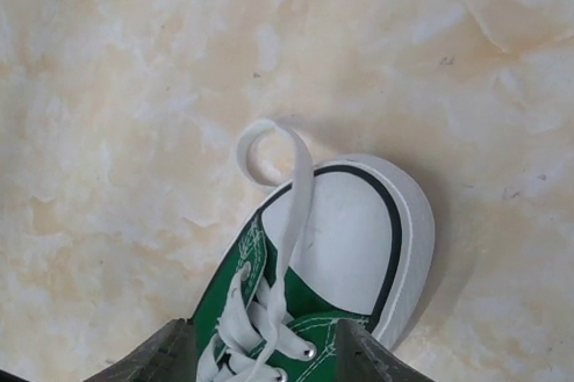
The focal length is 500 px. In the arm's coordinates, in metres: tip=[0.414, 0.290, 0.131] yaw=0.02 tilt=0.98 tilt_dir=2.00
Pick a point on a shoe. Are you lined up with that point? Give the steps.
Shoe: pixel (345, 220)
Where the gripper would land if lowered vertically: (348, 308)
Gap right in the picture ~ -0.001 m
Gap up in the picture ~ 0.036 m
Picture right, in the arm's axes = (cos(yaw), sin(yaw)) = (cos(0.02), sin(0.02)) = (1.000, 0.020)
Picture up, in the arm's axes = (-sin(yaw), cos(yaw)) = (-0.020, 1.000)
Move = gap right * picture right + gap up * picture up = -0.001 * (1.000, 0.020) + 0.036 * (-0.020, 1.000) = (-0.002, 0.036) m
New position = tip + move = (0.414, 0.290) + (-0.002, 0.036) = (0.412, 0.326) m
Length of the move = sqrt((-0.002)**2 + 0.036**2) = 0.036 m
Lined up (within 0.02 m)? 0.036 >= 0.02, so no
